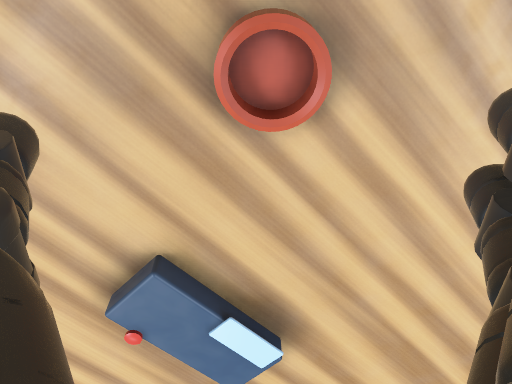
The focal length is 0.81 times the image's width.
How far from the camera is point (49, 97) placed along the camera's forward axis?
11.60 inches

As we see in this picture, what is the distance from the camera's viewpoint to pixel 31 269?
0.337 ft

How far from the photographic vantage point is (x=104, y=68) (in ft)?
0.935

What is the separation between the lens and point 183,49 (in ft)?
0.917

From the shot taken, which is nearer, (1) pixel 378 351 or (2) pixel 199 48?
(2) pixel 199 48

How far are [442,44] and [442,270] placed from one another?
0.206 metres

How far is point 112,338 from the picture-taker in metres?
0.423

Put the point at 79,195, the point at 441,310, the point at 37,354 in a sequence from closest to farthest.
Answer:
the point at 37,354 → the point at 79,195 → the point at 441,310

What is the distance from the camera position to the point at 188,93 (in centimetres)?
29.5

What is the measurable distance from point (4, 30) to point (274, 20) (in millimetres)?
176

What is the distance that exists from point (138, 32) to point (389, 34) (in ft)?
0.544

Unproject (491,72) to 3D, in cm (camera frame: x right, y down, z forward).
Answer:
(16.5, -8.3, 29.1)

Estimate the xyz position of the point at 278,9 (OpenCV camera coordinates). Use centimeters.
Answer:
(1.4, -11.6, 26.4)

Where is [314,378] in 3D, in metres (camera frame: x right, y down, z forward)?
(0.065, 0.207, 0.463)

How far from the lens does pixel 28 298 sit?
0.246 feet

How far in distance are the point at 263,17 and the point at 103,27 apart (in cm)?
10.6

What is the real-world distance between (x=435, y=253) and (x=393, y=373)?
0.557 ft

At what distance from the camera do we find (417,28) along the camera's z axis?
10.84 inches

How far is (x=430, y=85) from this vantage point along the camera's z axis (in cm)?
29.5

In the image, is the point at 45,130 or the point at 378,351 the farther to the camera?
the point at 378,351

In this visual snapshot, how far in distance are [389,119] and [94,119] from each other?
8.51 inches

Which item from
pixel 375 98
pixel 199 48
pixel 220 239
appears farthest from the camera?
pixel 220 239

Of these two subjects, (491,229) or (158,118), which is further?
(158,118)
